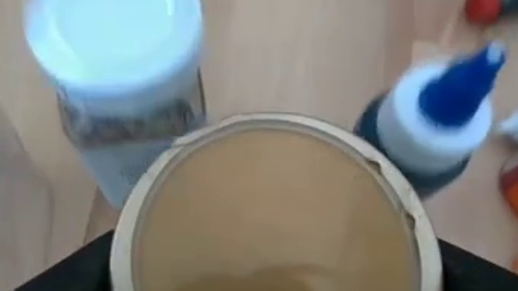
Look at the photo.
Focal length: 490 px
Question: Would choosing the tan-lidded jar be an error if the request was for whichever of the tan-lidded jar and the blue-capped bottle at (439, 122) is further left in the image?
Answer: No

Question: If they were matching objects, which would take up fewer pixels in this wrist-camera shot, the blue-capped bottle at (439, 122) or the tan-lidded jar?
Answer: The blue-capped bottle

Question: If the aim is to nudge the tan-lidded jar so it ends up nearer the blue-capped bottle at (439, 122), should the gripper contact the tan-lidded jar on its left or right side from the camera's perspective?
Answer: Left

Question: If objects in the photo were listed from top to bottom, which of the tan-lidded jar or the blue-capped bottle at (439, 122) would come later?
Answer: The tan-lidded jar

